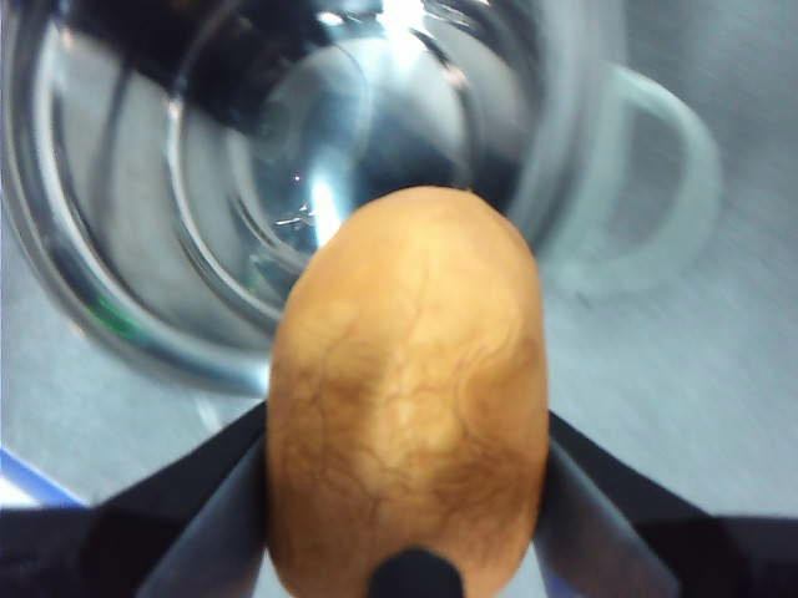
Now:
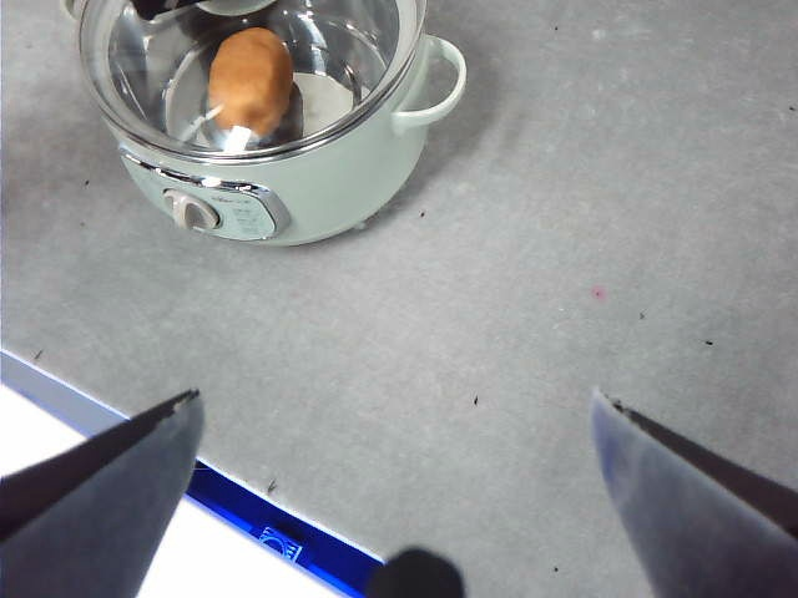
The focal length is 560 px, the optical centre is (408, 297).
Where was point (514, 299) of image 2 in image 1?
[741, 451]
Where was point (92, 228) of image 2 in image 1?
hidden
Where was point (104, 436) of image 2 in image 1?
on the gripper
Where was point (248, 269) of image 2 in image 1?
hidden
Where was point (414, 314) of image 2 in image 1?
hidden
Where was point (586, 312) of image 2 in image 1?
out of view
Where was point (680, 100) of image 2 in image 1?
out of view
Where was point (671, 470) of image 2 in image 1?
on the gripper
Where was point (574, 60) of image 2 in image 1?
out of view
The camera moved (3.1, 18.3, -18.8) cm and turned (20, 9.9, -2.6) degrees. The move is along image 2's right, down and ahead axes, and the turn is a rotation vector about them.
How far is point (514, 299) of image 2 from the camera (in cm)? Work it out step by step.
In image 1: (741, 451)
Lens distortion: small
Corrected for the turn = (741, 451) rotated by (-20, -9.9, 2.6) degrees = (653, 683)
Parallax in y = 683 - 299 = 384 px
Pixels from centre = 683 - 297 = 386 px
Depth = (focal length * move down - pixels from centre * move ahead) / parallax = (560 * 18.3 - 386 * (-18.8)) / 384 = (10248 - (-7256.8)) / 384 = 17504.8 / 384 = 45.6 cm
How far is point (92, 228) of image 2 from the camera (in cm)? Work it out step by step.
In image 1: hidden, so can't triangulate
Estimated depth ≈ 48.8 cm
